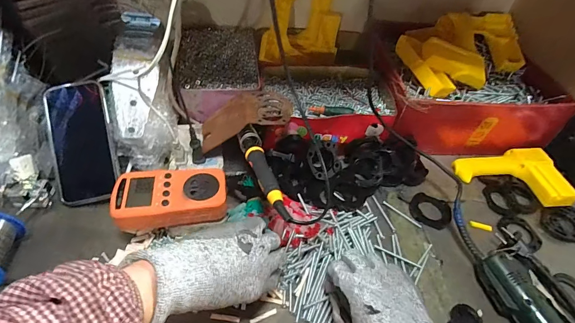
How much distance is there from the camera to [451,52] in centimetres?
52.0

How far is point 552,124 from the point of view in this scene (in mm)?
551

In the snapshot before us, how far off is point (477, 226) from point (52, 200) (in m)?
0.59

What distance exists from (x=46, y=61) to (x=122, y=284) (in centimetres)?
45.9

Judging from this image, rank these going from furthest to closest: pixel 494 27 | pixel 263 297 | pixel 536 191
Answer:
1. pixel 494 27
2. pixel 536 191
3. pixel 263 297

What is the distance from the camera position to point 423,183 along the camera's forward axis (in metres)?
0.53

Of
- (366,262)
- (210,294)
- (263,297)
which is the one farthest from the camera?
(263,297)

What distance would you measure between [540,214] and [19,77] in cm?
77.3

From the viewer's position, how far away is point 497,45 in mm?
610

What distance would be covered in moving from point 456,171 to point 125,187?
1.621 feet

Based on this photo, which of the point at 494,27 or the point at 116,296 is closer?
the point at 116,296

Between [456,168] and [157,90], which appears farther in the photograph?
[456,168]

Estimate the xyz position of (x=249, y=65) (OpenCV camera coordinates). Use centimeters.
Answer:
(-6.7, -17.0, 59.0)

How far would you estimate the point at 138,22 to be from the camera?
1.540ft

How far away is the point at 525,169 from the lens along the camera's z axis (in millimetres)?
530

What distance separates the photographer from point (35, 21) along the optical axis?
18.73 inches

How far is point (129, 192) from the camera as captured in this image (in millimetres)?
385

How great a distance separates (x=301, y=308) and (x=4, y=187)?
1.295 ft

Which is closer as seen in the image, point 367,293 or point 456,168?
point 367,293

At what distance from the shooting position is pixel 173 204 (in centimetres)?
37.8

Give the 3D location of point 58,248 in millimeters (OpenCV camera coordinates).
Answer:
(-276, 105, 398)

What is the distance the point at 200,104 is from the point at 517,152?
52.8cm

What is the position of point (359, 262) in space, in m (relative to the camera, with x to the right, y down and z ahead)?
(0.074, 0.105, 0.344)
